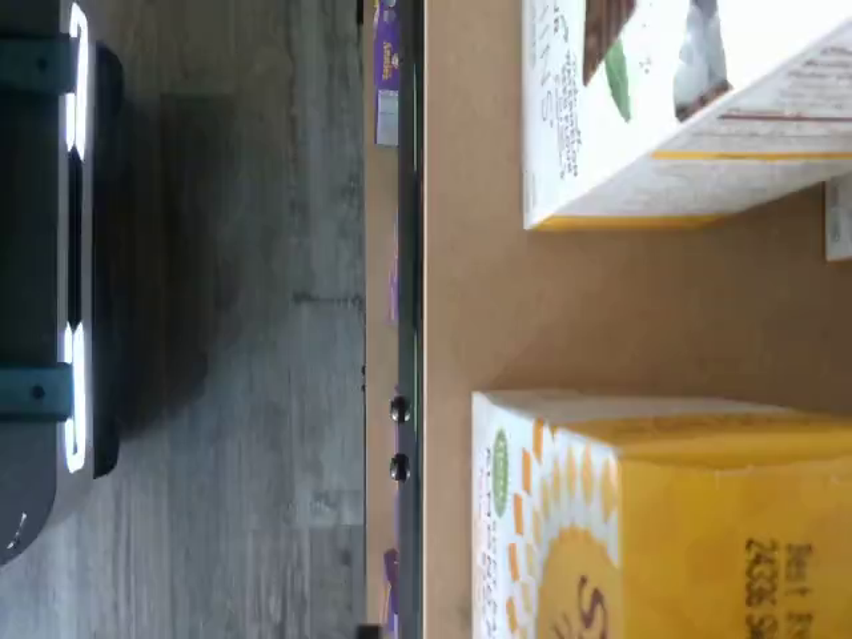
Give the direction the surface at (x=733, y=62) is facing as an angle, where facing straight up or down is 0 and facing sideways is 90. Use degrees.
89
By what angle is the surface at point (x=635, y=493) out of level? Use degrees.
14
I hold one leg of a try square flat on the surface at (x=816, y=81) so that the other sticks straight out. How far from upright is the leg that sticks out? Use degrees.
90
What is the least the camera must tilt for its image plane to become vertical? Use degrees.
85
